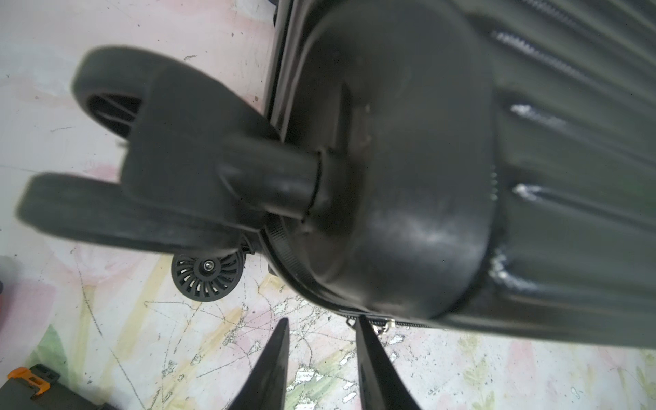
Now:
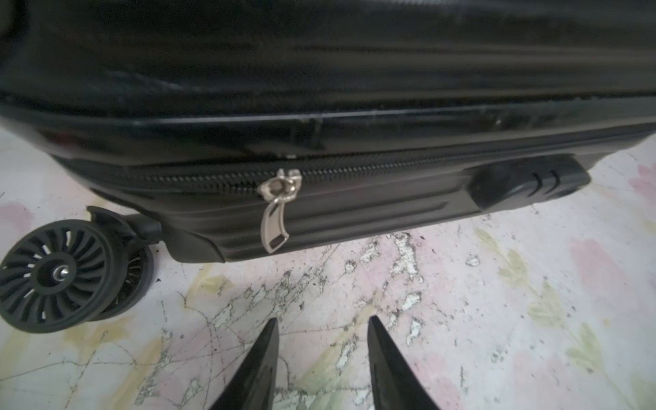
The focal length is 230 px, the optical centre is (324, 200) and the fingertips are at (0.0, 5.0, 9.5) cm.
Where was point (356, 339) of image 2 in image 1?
[355, 351]
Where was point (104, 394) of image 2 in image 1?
[206, 332]
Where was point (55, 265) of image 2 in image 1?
[205, 261]
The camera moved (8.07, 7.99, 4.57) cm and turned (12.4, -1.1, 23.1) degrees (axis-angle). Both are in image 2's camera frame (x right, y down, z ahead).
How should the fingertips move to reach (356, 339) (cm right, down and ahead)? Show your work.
Match in image 1: (355, 351)
Lens distortion: small
Without the rotation = (355, 351) rotated by (-12.4, 1.1, -23.1) degrees = (444, 403)
Parallax in x = 444 - 356 = 88 px
Pixels from centre = 444 - 324 = 120 px
Depth = (focal length · move right - pixels from centre · move ahead) / parallax = (230 · 8.07 - 120 · 4.57) / 88 = (1856.1 - 548.4) / 88 = 1307.7 / 88 = 14.9 cm
Right of the camera ≈ 2.1 cm
Down from the camera ≈ 8.4 cm
From the fingertips = (right, down, depth) - fingertips = (2.1, 8.4, 14.9) - (0.0, 5.0, 9.5) = (2.1, 3.4, 5.4) cm
Between the fingers? no
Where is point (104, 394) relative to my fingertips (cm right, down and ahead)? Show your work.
Match in image 1: (206, 332)
Lens distortion: small
Without the rotation = (206, 332) rotated by (-12.4, 1.1, -23.1) degrees = (273, 451)
Parallax in x = 273 - 104 = 169 px
Pixels from centre = 273 - 324 = -51 px
Depth = (focal length · move right - pixels from centre · move ahead) / parallax = (230 · 8.07 - (-51) · 4.57) / 169 = (1856.1 - (-233.07)) / 169 = 2089.17 / 169 = 12.4 cm
Right of the camera ≈ -11.9 cm
Down from the camera ≈ 9.8 cm
From the fingertips = (right, down, depth) - fingertips = (-11.9, 9.8, 12.4) - (0.0, 5.0, 9.5) = (-11.9, 4.8, 2.9) cm
Between the fingers? no
